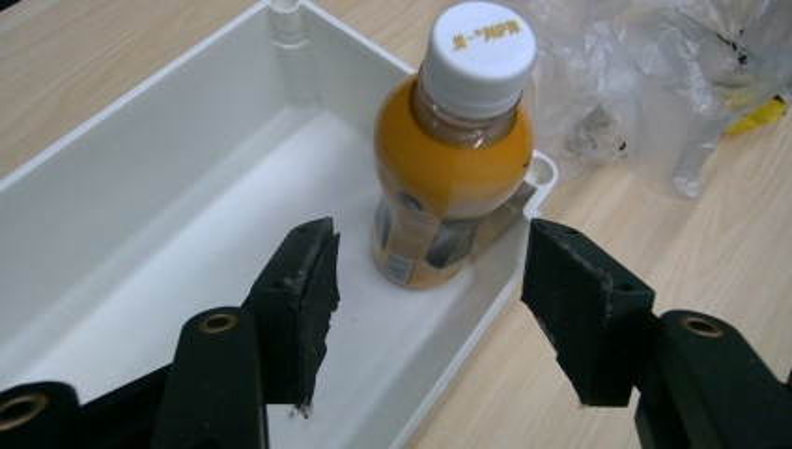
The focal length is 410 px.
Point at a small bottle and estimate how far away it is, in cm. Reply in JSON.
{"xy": [452, 133], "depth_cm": 12.5}
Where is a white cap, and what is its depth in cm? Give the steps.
Position in the image: (482, 43)
Opposite edges: (427, 46), (526, 73)
Apparent size = √((526 − 427)² + (73 − 46)²) = 103 px
True size ≈ 2.7 cm
Depth = focal length × true size / apparent size = 410 × 2.7 / 103 = 10.7 cm
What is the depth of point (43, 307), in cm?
23.0
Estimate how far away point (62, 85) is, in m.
0.299
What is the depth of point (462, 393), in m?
0.231
